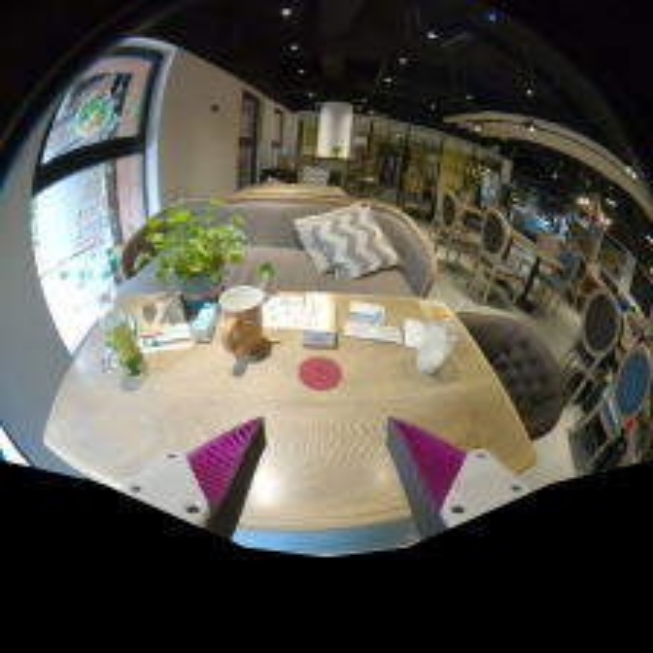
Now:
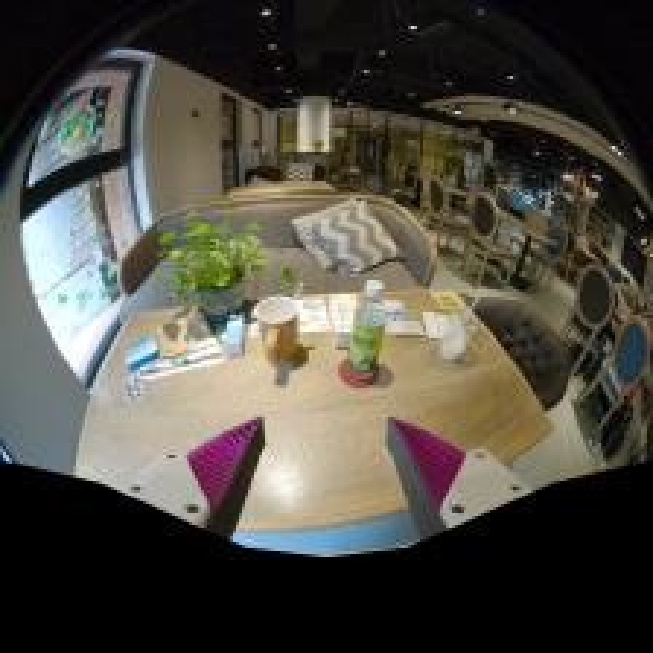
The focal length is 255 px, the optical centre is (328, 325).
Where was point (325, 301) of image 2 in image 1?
[302, 299]
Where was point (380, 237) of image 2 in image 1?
[380, 244]
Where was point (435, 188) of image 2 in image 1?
[448, 202]
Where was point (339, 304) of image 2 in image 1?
[313, 302]
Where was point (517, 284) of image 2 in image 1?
[523, 307]
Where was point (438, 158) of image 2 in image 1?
[457, 175]
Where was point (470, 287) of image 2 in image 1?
[473, 304]
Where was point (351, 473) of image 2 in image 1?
[286, 477]
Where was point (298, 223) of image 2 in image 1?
[300, 223]
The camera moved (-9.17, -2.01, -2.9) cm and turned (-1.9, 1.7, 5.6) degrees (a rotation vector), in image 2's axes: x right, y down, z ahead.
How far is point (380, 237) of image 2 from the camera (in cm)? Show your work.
In image 1: (380, 244)
Lens distortion: small
With the camera's turn undone = (380, 244) rotated by (1.9, -1.7, -5.6) degrees = (364, 231)
Disparity in x = 364 - 380 = -16 px
Pixels from centre = 364 - 328 = 36 px
Depth = (focal length × move right - pixels from centre × move ahead) / disparity = (255 × (-9.17) - 36 × (-2.9)) / (-16) = (-2338.35 - (-104.4)) / (-16) = -2233.95 / (-16) = 139.6 cm
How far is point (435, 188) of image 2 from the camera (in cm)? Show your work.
In image 1: (448, 202)
Lens distortion: too large to triangulate
Depth by eye ≈ 255.0 cm
